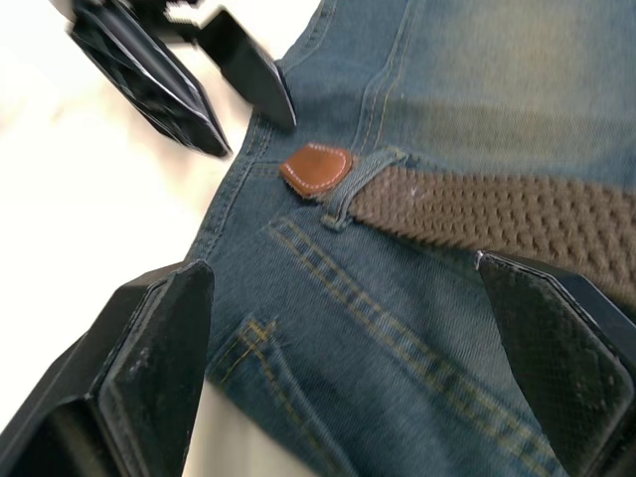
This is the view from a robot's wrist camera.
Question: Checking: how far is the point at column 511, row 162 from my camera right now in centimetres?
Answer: 18.4

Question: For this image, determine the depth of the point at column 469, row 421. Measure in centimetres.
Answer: 13.3

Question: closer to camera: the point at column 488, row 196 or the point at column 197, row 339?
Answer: point at column 197, row 339

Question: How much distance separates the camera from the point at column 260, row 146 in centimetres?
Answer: 22.7

